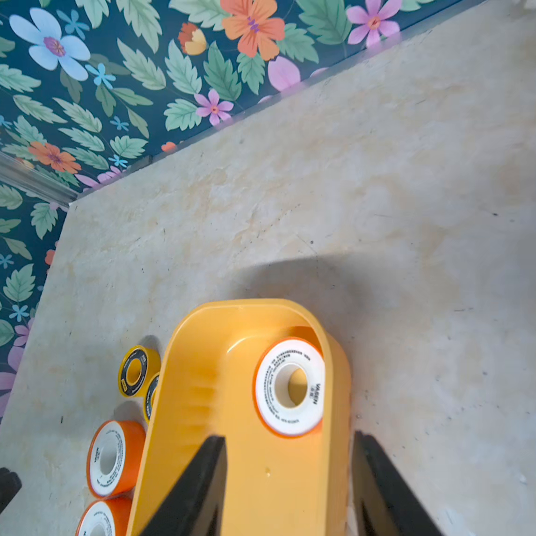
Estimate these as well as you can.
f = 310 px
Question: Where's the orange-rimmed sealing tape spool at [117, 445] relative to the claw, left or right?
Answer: left

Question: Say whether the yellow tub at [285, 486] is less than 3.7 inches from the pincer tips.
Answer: no

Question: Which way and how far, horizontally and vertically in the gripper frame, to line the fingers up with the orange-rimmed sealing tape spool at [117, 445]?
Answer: 0.179 metres to the left / 0.225 metres down

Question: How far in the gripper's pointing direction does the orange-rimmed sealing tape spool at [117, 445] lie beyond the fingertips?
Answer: 0.167 metres

